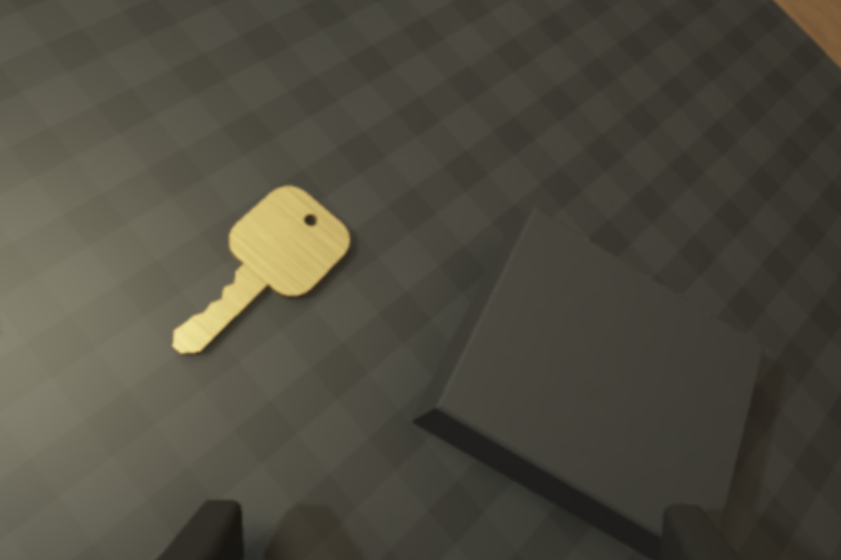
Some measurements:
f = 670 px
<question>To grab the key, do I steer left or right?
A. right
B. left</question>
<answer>B.</answer>
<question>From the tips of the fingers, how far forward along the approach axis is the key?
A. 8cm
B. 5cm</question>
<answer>B.</answer>
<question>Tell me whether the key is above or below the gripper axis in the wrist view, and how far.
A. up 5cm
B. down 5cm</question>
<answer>A.</answer>
